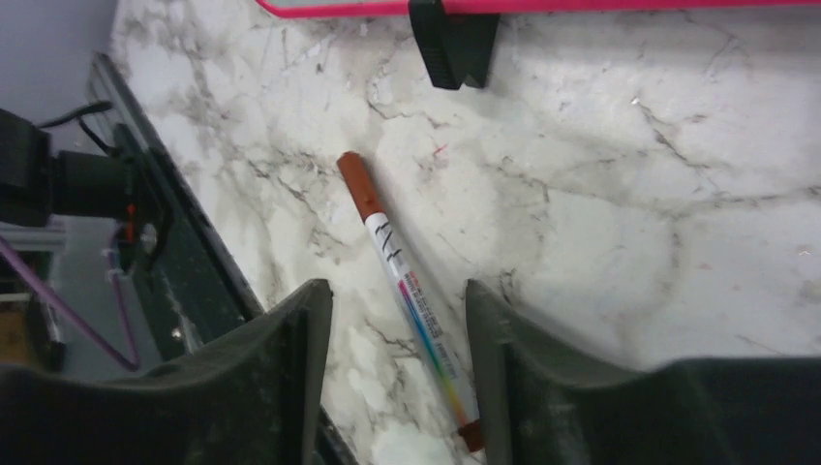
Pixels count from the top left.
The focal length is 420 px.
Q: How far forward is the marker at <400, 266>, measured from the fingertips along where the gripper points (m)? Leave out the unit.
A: 0.025
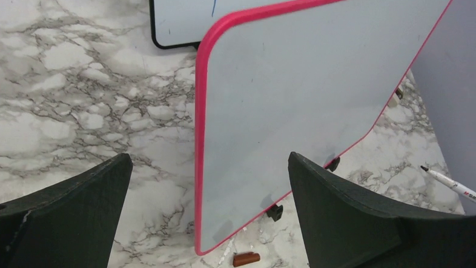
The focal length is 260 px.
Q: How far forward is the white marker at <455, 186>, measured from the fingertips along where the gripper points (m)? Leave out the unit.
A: 0.040
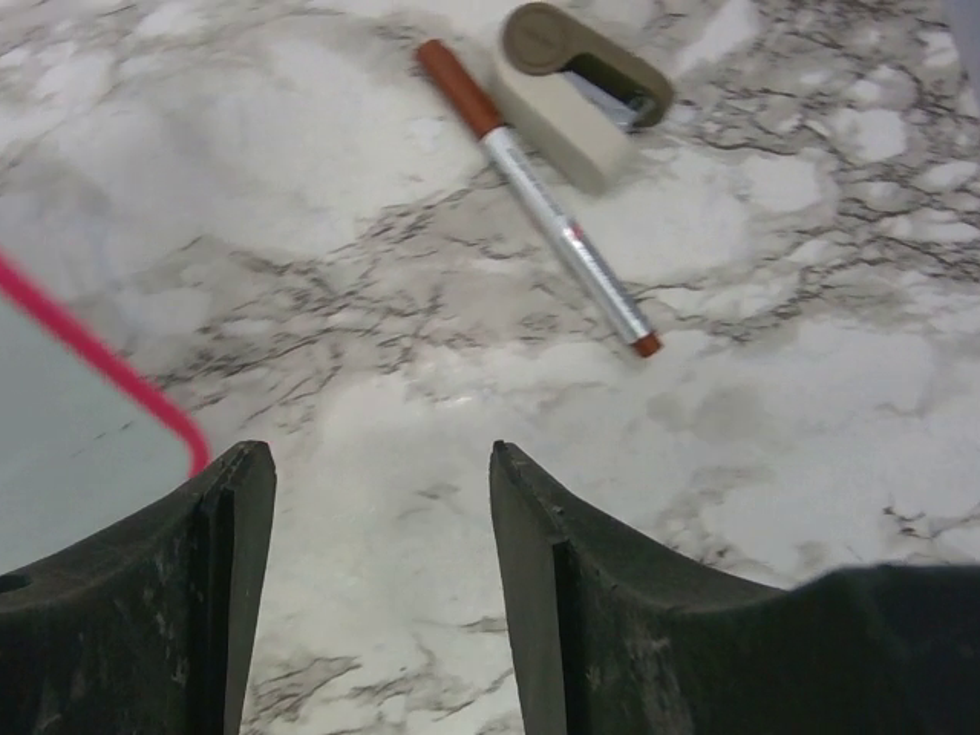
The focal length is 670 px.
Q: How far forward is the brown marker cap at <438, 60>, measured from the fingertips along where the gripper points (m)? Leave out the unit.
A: 0.164
